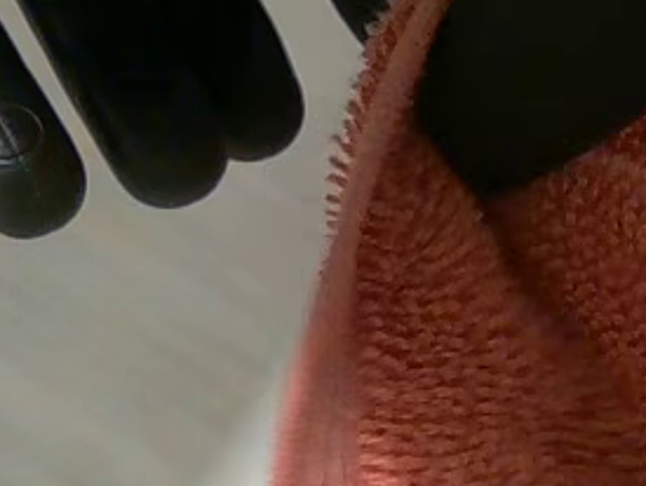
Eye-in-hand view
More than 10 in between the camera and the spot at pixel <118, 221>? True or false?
True.
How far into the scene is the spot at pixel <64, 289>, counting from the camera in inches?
21.6
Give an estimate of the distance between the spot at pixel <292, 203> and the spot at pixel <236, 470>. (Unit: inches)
6.6
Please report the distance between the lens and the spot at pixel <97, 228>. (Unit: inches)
21.5
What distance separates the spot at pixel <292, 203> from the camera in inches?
23.0
